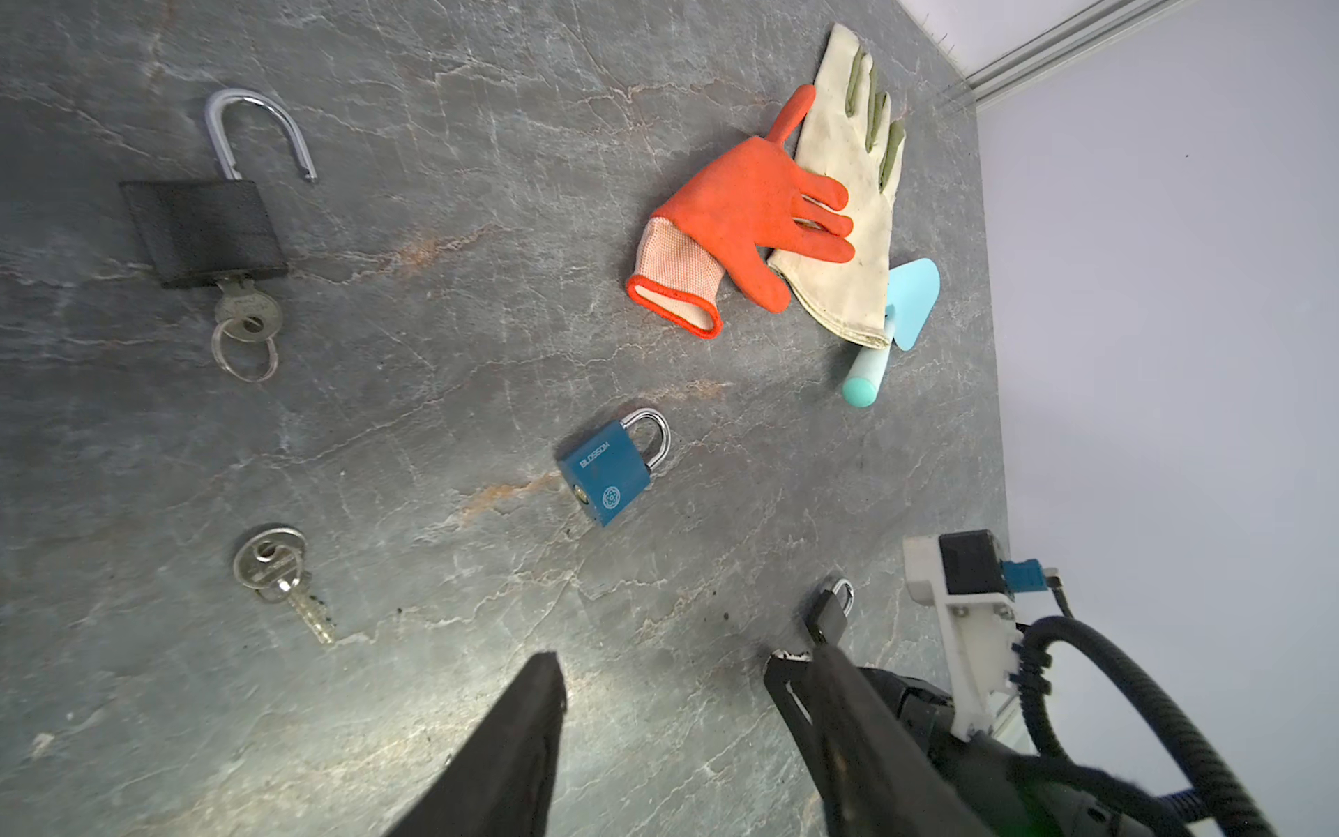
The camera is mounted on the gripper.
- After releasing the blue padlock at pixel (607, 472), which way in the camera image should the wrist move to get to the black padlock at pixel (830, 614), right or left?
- Right.
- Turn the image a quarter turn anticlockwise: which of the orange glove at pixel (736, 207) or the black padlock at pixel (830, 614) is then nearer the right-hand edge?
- The black padlock.
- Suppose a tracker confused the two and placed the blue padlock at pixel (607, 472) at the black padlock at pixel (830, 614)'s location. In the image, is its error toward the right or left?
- Right.
